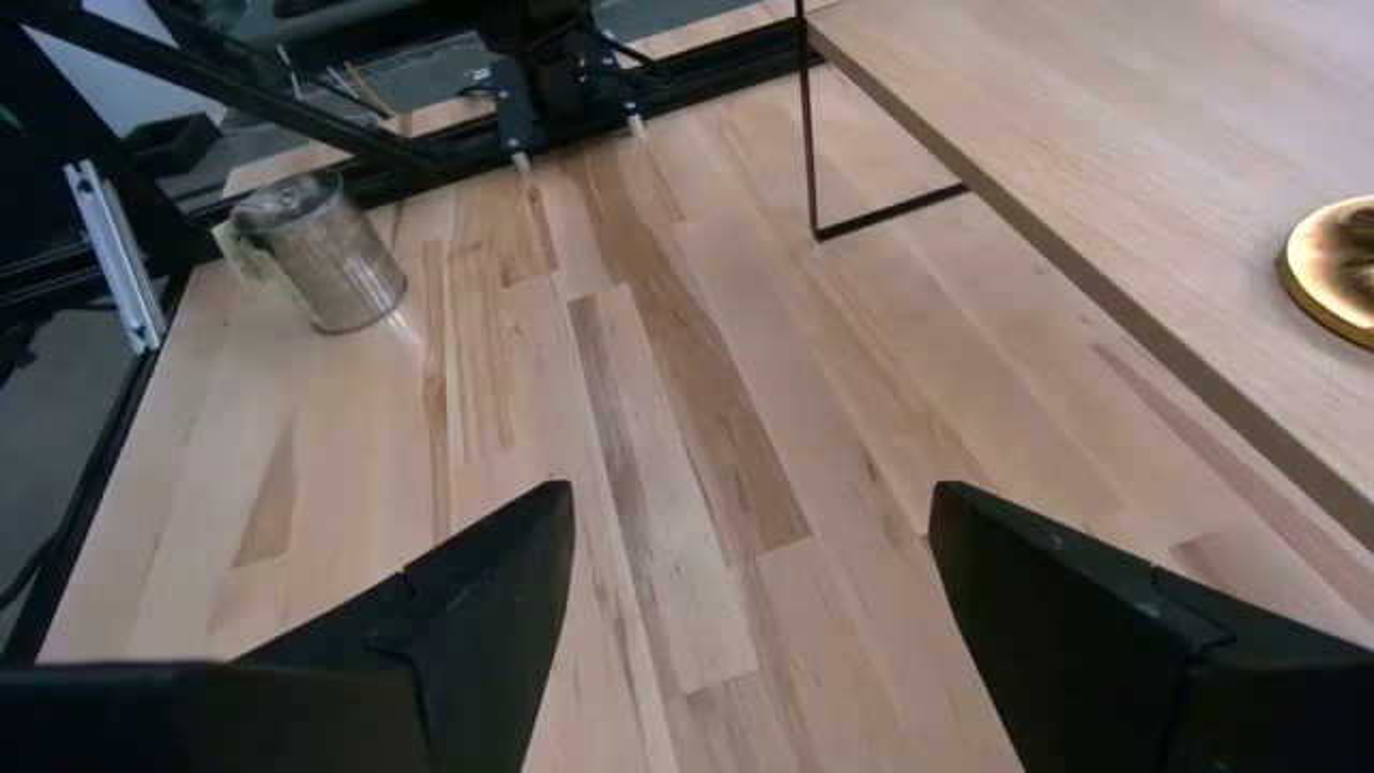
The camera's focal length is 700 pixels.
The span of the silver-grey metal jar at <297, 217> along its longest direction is 11.2 centimeters.
